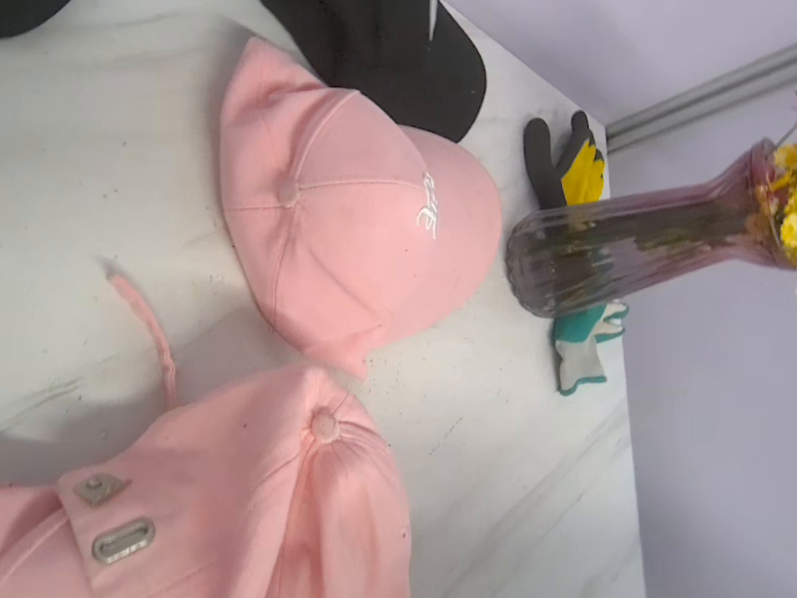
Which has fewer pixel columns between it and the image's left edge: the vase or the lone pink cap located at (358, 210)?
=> the lone pink cap
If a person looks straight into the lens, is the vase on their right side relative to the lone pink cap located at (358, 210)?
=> no
